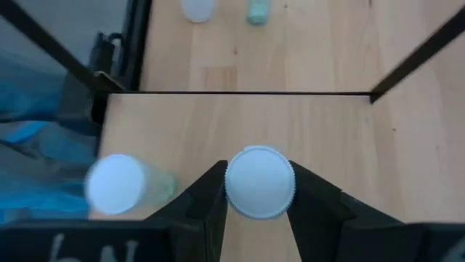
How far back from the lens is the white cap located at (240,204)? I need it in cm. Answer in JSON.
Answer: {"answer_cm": 8.5}
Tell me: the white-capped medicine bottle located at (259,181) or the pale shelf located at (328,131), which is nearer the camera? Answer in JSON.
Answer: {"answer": "white-capped medicine bottle"}
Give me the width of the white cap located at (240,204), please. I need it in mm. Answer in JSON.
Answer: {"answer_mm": 26}
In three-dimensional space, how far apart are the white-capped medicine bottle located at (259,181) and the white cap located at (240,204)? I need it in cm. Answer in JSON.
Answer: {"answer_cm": 1.1}
